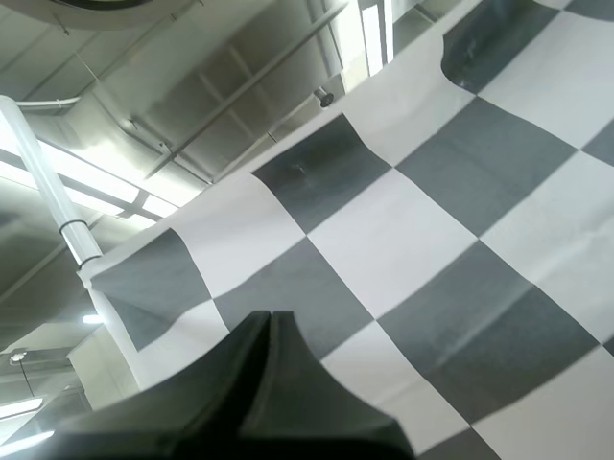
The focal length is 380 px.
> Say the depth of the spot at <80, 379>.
3.72m
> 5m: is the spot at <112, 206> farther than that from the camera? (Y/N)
N
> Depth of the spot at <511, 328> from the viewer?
0.39m
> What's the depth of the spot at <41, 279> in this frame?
2.82m
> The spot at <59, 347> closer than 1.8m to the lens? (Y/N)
N
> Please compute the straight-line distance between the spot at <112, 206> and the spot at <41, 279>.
1.14m
